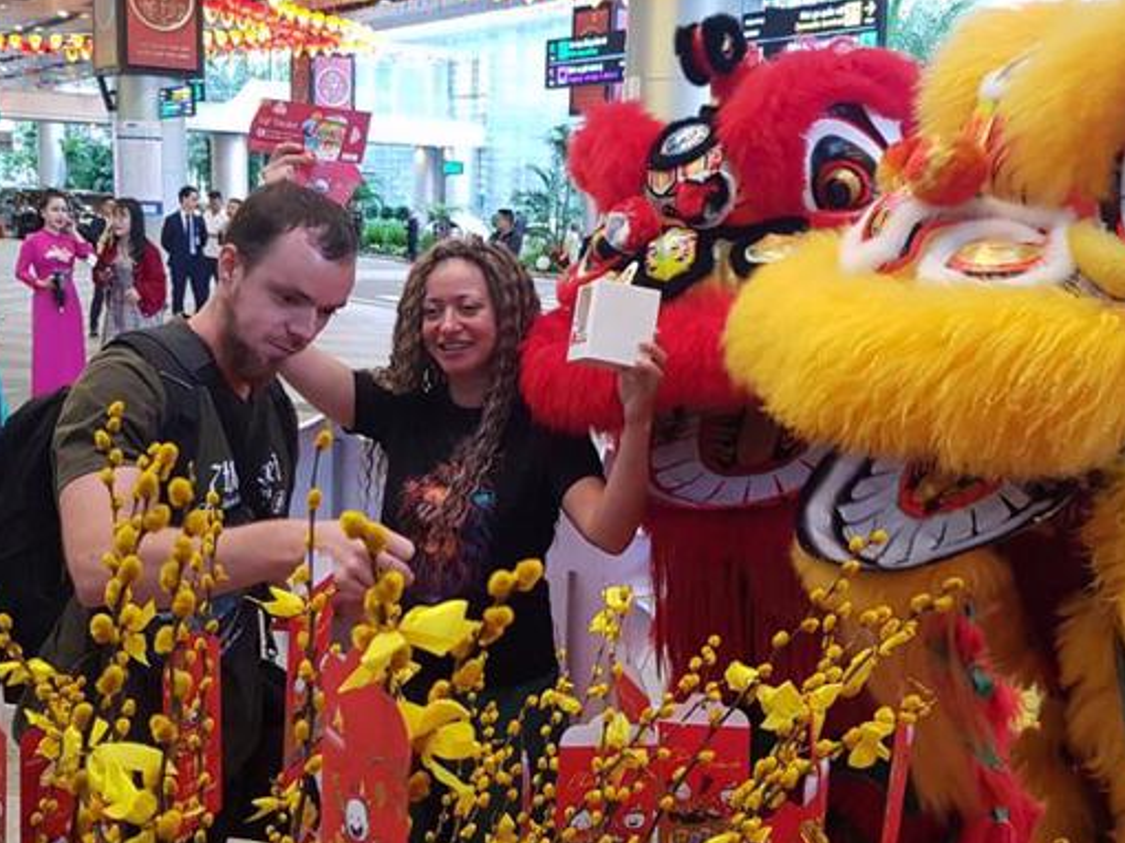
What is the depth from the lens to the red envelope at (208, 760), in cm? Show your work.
Edge pixels: (209, 633), (209, 821)
Physical span parallel to the image plane ≈ 10.1 cm
Span in the image = 821 - 633 = 188 px
Focal length ≈ 1330 px
Distance from the camera = focal length × physical span / span in the image = 1330 × 10.1 / 188 = 71.5 cm
